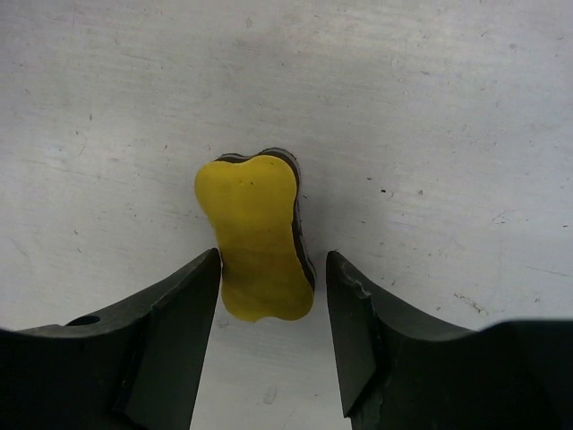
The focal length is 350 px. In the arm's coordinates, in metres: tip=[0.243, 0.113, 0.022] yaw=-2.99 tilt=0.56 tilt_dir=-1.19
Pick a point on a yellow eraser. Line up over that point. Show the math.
Yellow eraser: pixel (258, 236)
Going straight down, the gripper lands at: (271, 259)
Gap right in the image ≈ -0.003 m
Gap up in the image ≈ 0.014 m
Image right, in the arm's axes = (cos(yaw), sin(yaw)) = (cos(-2.99), sin(-2.99)) = (-0.989, -0.151)
Image up, in the arm's axes = (-sin(yaw), cos(yaw)) = (0.151, -0.989)
Move = gap right × image right + gap up × image up = -0.003 × (-0.989, -0.151) + 0.014 × (0.151, -0.989) = (0.005, -0.013) m
Target = tip + move = (0.243, 0.113) + (0.005, -0.013) = (0.248, 0.100) m
Length of the move = √(0.005² + (-0.013)²) = 0.014 m
Lined up before moving (within 0.02 m)? 0.014 < 0.02, so yes
